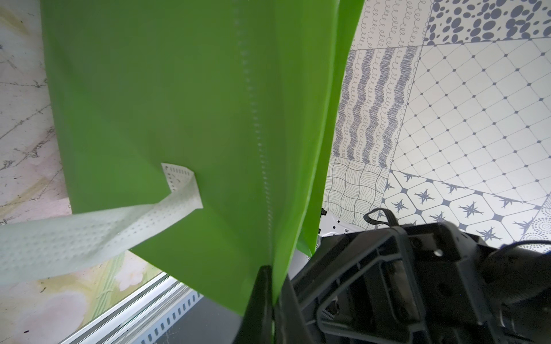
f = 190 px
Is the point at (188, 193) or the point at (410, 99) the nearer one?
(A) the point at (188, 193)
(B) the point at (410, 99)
(A) the point at (188, 193)
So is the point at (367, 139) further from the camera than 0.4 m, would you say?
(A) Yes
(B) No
(A) Yes
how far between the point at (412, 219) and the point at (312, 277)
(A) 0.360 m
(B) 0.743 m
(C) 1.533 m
(B) 0.743 m
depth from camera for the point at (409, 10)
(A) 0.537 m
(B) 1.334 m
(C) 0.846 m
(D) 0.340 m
(A) 0.537 m
